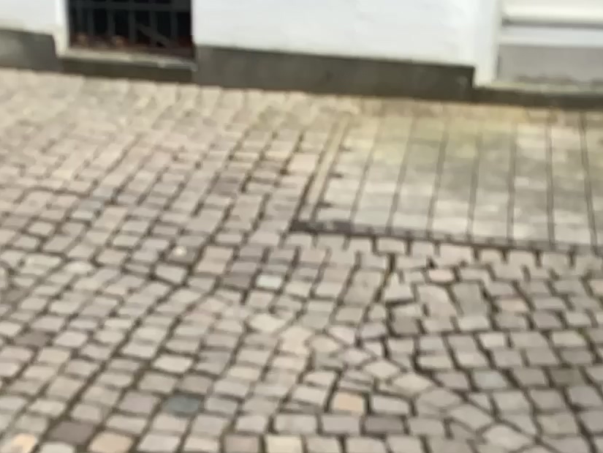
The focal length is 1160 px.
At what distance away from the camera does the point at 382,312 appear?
3.31m

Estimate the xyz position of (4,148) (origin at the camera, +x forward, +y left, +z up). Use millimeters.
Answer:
(4353, 1129, 297)

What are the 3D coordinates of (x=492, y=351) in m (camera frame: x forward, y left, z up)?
(3.11, -0.51, -0.33)

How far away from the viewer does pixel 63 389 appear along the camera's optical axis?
2811mm

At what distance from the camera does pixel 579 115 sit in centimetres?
467

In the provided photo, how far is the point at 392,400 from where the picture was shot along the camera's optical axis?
9.39 ft

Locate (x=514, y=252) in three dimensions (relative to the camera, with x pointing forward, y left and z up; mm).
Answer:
(3666, -662, -82)

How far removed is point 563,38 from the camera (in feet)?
15.7

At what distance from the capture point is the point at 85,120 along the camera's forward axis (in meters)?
4.61

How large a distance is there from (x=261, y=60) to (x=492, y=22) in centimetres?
97

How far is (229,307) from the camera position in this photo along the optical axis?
3.31 metres

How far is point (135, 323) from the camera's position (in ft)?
10.5

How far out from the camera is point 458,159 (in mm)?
4308
